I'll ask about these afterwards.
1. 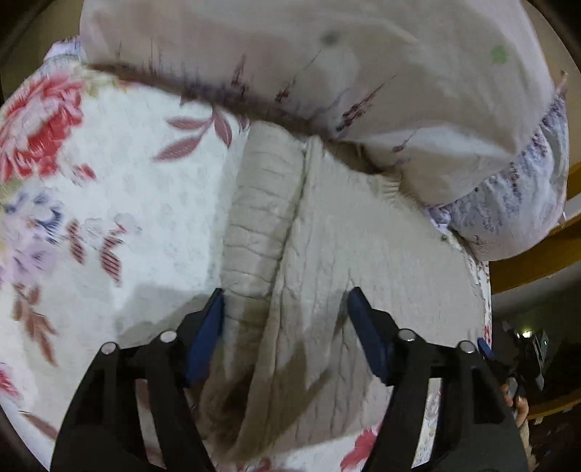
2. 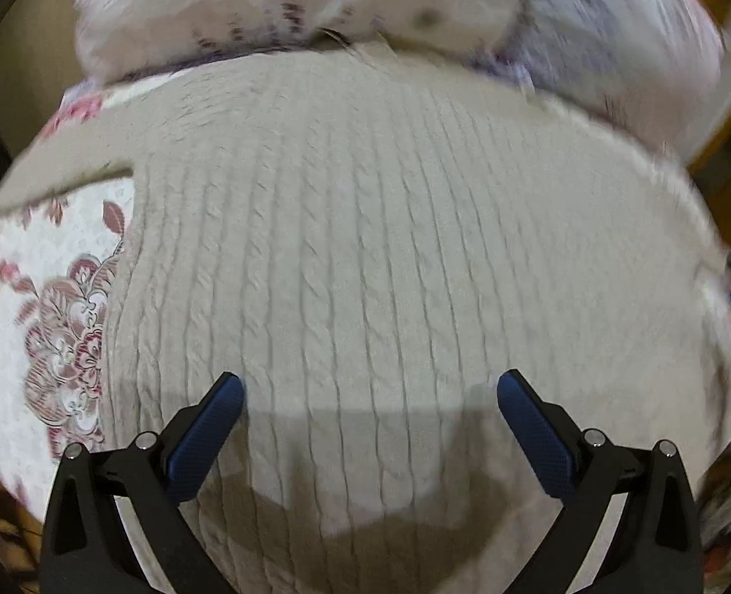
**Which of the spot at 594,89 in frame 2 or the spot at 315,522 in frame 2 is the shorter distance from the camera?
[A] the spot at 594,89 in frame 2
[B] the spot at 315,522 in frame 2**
B

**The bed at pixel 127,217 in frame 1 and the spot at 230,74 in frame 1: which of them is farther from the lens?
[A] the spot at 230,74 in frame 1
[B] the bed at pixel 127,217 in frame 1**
A

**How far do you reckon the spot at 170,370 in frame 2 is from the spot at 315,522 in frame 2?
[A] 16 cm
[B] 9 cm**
B

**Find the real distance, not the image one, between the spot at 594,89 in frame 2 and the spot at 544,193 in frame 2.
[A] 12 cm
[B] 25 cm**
B

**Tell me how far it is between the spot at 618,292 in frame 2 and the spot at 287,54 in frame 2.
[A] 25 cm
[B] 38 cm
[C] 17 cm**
B

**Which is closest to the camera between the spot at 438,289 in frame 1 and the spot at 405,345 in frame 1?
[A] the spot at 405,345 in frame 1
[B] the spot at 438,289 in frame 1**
A

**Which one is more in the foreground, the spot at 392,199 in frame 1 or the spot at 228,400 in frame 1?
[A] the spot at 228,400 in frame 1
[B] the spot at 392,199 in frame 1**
A

